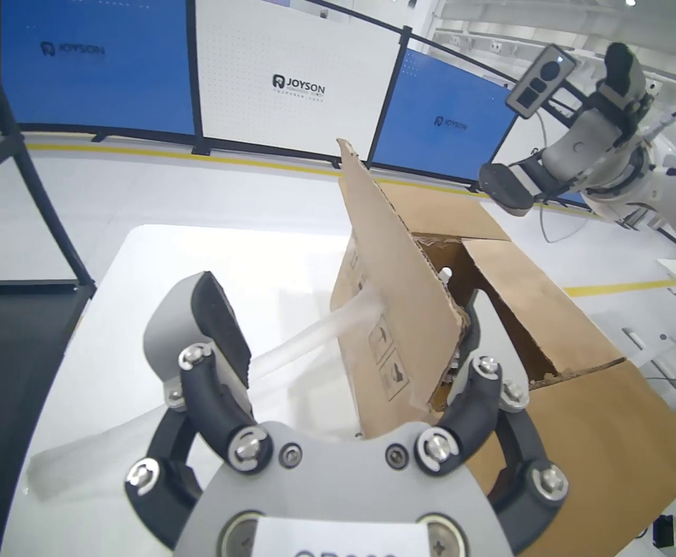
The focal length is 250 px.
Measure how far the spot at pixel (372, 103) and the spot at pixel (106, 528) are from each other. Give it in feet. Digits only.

8.7

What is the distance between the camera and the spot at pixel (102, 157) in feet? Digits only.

5.7

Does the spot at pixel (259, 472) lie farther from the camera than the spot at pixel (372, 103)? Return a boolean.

False

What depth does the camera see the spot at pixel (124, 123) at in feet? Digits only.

6.2

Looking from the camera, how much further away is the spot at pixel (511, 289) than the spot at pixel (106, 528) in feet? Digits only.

0.5

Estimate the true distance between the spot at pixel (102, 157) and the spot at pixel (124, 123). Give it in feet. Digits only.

1.2

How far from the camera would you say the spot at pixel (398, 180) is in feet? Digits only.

8.4

